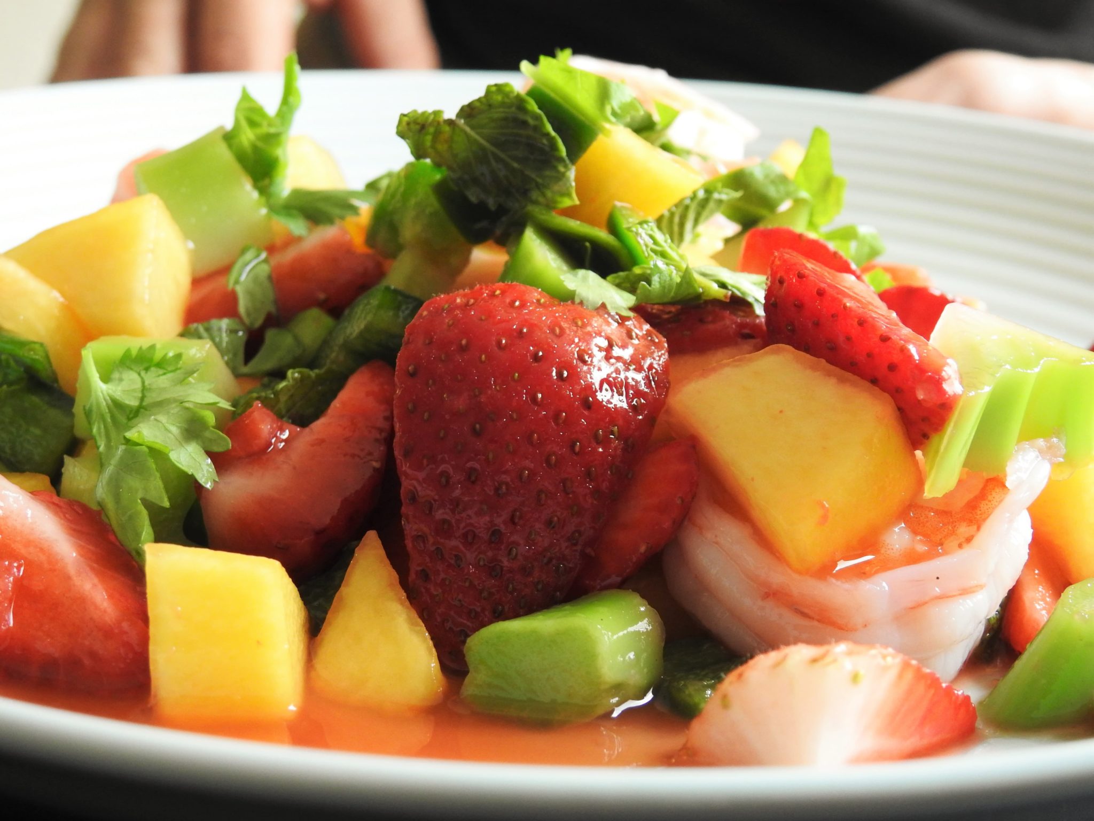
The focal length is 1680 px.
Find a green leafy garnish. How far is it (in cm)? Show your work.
Location: (143, 430)
Opposite edges: (134, 557), (154, 345)
Size in pixels = √((154 − 134)² + (557 − 345)²) = 213 px
True size ≈ 2.5 cm
Depth = focal length × true size / size in pixels = 1680 × 2.5 / 213 = 19.7 cm
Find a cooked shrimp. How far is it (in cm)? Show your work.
Location: (868, 591)
Opposite edges: (677, 598), (1025, 552)
Size in pixels = √((1025 − 677)² + (598 − 552)²) = 351 px
True size ≈ 3.9 cm
Depth = focal length × true size / size in pixels = 1680 × 3.9 / 351 = 18.7 cm
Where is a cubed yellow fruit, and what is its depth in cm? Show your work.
Location: (800, 450)
Opposite edges: (697, 376), (894, 518)
Size in pixels = √((894 − 697)² + (518 − 376)²) = 243 px
True size ≈ 2.6 cm
Depth = focal length × true size / size in pixels = 1680 × 2.6 / 243 = 18.0 cm
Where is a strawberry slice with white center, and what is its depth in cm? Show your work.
Location: (828, 711)
Opposite edges: (693, 721), (970, 699)
Size in pixels = √((970 − 693)² + (721 − 699)²) = 278 px
True size ≈ 2.7 cm
Depth = focal length × true size / size in pixels = 1680 × 2.7 / 278 = 16.3 cm
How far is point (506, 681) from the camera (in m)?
0.180
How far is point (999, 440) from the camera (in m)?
0.184
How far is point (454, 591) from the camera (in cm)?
18.4
